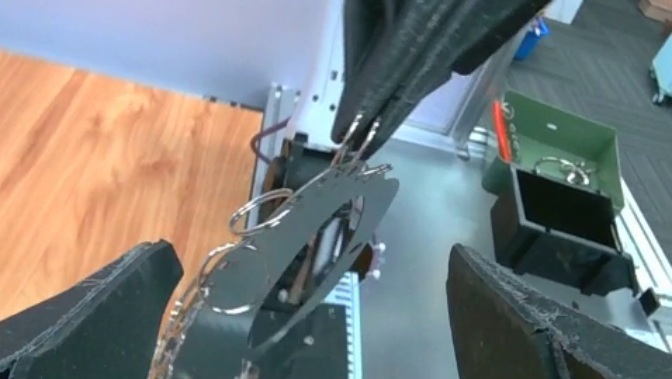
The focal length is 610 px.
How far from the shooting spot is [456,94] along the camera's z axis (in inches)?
35.69

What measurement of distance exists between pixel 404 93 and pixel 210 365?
0.345ft

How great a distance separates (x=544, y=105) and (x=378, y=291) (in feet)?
1.58

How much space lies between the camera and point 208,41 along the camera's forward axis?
2.820 feet

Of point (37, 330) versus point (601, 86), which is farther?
point (601, 86)

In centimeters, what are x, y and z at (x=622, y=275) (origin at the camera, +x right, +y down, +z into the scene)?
(34.0, 10.3, 73.6)

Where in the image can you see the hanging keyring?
(262, 211)

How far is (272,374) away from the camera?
55.3cm

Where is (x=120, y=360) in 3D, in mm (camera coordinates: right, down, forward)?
(-41, 32, 114)

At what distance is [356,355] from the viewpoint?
0.60 metres

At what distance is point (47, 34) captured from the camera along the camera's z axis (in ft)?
2.78

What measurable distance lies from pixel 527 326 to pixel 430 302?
594 millimetres

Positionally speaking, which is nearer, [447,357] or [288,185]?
[288,185]

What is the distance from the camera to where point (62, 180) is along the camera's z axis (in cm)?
65.3

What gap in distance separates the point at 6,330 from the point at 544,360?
8.1 centimetres

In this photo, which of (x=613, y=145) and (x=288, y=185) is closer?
(x=288, y=185)

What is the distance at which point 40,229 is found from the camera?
1.952 feet

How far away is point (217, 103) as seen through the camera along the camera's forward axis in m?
0.84
